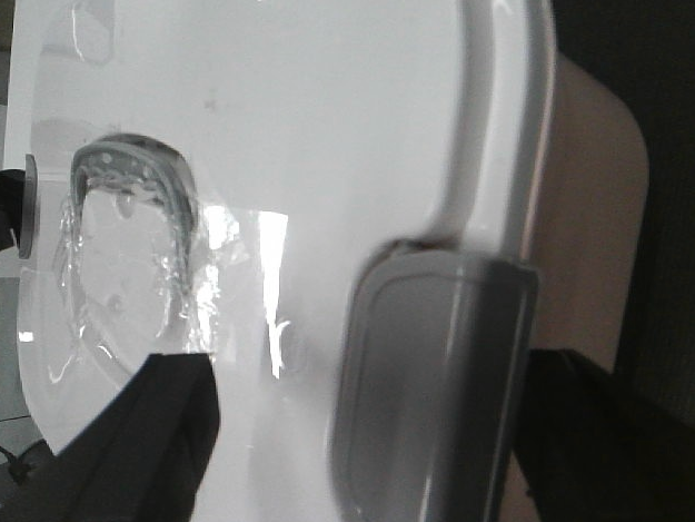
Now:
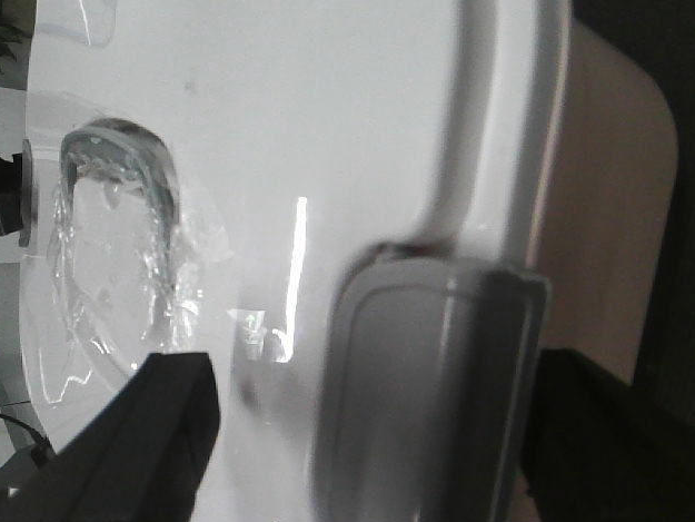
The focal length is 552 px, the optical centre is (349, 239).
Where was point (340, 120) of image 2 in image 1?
[357, 133]
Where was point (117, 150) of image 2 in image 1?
[134, 163]
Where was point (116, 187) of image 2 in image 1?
[128, 198]
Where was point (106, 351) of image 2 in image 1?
[114, 355]
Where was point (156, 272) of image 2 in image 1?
[174, 275]
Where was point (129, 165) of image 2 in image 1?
[147, 176]
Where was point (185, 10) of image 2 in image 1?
[204, 35]
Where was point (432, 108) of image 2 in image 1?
[440, 122]
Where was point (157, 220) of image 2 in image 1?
[177, 227]
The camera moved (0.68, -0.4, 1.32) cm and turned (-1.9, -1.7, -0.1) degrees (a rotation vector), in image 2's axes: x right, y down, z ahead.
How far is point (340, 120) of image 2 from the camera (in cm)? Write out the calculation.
Match in image 1: (357, 133)
Lens distortion: small
Without the rotation = (357, 133) rotated by (1.9, 1.7, 0.1) degrees = (374, 114)
Shift in x = 374 - 340 = 34 px
Pixels from centre = 374 - 349 = 25 px
Depth = (focal length * move right - pixels from centre * move ahead) / shift = (552 * 0.68 - 25 * 1.32) / 34 = (375.36 - 33) / 34 = 342.36 / 34 = 10.1 cm
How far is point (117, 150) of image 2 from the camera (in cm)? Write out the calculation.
Match in image 1: (134, 163)
Lens distortion: small
Without the rotation = (134, 163) rotated by (1.9, 1.7, 0.1) degrees = (152, 145)
Shift in x = 152 - 117 = 35 px
Pixels from centre = 152 - 349 = -197 px
Depth = (focal length * move right - pixels from centre * move ahead) / shift = (552 * 0.68 - (-197) * 1.32) / 35 = (375.36 - (-260.04)) / 35 = 635.4 / 35 = 18.2 cm
